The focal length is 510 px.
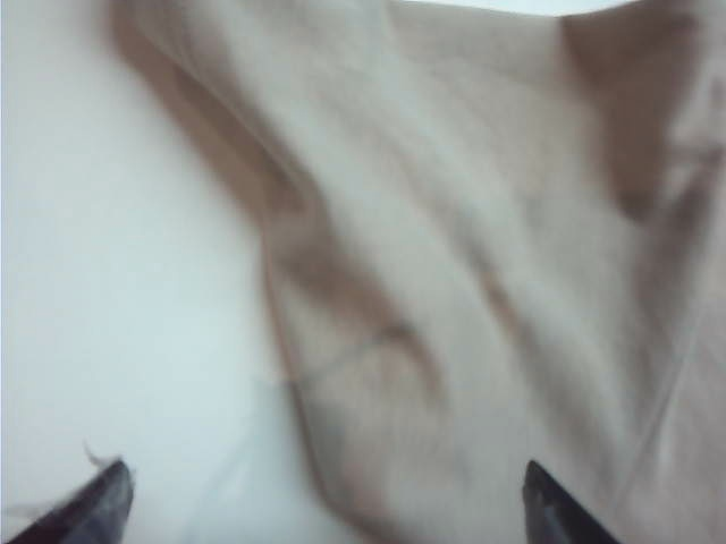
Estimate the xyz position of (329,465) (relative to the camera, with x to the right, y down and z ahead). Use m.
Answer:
(-0.013, 0.059, 0.159)

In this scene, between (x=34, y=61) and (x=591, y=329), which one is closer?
(x=34, y=61)

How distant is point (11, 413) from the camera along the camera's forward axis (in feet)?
0.458

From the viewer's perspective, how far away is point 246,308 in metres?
0.158

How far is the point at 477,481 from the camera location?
0.171 m

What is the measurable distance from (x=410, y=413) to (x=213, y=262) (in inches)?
3.08

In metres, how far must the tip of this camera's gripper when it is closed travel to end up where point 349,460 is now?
0.068

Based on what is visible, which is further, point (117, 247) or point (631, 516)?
point (631, 516)

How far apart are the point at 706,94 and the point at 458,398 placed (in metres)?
0.157

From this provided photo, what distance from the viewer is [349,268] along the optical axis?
0.163 metres

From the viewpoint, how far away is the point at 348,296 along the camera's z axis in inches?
6.48

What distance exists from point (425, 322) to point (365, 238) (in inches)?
1.34

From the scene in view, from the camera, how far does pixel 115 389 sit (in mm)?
147

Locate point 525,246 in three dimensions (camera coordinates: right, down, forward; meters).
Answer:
(0.055, -0.010, 0.185)

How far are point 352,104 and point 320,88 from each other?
1.1cm

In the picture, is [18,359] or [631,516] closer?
[18,359]

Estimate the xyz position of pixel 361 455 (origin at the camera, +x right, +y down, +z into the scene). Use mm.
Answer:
(-4, 57, 161)

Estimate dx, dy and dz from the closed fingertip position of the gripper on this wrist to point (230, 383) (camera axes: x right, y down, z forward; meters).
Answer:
(-0.033, -0.005, 0.060)

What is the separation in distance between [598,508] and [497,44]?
0.170 m

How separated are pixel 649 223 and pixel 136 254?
0.183 meters

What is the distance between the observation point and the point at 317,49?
0.551 ft

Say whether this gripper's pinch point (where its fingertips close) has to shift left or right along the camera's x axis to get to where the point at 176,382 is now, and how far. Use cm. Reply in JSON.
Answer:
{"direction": "left", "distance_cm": 4.8}

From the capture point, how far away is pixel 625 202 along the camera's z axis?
19.8cm

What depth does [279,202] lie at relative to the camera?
16.3cm

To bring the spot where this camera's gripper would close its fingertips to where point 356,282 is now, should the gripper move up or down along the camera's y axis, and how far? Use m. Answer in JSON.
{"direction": "up", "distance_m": 0.035}
